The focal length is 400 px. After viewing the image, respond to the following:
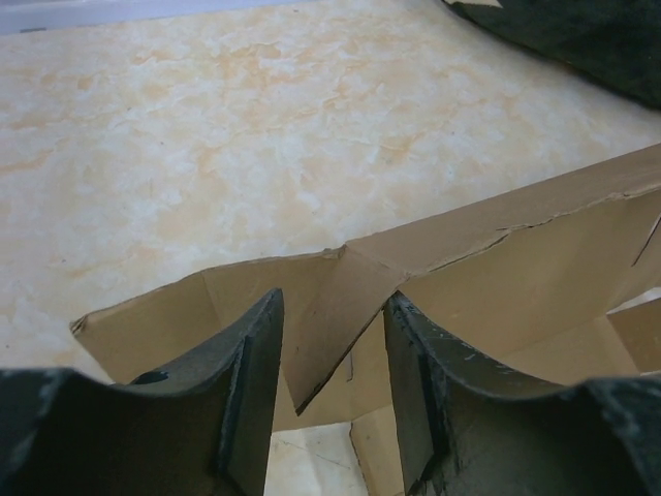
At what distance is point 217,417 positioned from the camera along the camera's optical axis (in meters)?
0.069

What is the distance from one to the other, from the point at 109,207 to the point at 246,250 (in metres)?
0.134

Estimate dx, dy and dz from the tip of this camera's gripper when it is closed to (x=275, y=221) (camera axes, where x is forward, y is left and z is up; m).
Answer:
(0.230, 0.058, 0.044)

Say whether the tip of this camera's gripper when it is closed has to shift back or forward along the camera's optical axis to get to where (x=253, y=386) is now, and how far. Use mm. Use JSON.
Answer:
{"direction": "back", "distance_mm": 52}

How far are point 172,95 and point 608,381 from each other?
1.567 feet

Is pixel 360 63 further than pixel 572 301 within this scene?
Yes

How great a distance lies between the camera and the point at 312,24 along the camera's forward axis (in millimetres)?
498

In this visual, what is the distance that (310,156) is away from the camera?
16.29 inches

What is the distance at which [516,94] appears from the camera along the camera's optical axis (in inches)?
18.94

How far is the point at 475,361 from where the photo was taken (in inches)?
3.30

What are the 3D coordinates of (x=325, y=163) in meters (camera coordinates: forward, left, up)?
(0.412, 0.010, 0.086)

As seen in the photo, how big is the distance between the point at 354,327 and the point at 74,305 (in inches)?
10.93

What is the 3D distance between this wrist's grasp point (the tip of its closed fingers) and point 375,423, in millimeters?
200

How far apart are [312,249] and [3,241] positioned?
269 mm

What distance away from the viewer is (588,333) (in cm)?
34.7

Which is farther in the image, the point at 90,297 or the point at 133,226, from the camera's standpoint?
the point at 133,226

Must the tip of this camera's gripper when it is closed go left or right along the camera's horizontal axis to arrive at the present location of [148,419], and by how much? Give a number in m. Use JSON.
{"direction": "left", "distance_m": 0.023}

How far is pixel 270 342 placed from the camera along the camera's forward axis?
11.9 centimetres

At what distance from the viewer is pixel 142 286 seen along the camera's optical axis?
1.120ft

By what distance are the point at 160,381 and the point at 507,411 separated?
2.19 inches

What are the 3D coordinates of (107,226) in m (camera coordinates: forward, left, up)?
(0.361, 0.206, 0.020)

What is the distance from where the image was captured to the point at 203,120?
16.57 inches

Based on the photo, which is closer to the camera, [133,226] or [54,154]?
[133,226]

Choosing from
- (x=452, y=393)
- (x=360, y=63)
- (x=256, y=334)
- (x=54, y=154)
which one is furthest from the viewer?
(x=360, y=63)

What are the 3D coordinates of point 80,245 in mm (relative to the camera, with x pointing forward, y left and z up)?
(351, 225, 3)

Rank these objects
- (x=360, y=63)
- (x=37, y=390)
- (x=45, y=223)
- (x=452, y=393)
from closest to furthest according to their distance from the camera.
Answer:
(x=37, y=390) < (x=452, y=393) < (x=45, y=223) < (x=360, y=63)

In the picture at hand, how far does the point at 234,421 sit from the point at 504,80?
0.526 meters
